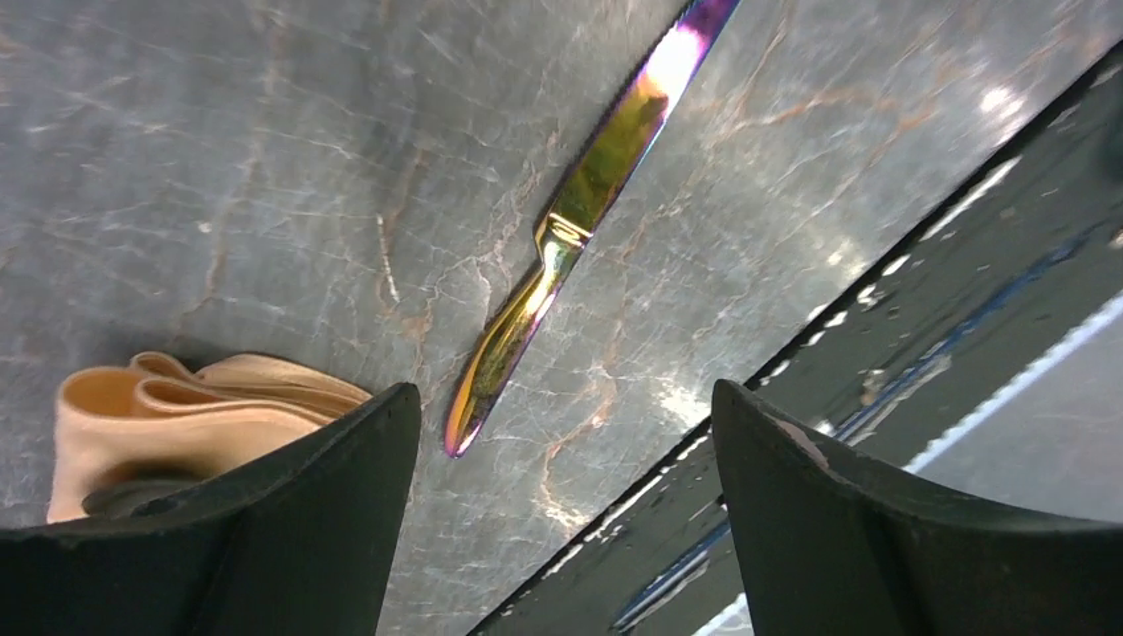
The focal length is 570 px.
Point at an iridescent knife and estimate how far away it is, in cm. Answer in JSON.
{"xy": [629, 129], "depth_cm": 19.9}
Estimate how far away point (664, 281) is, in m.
0.23
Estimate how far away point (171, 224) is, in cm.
18.6
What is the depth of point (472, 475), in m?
0.26
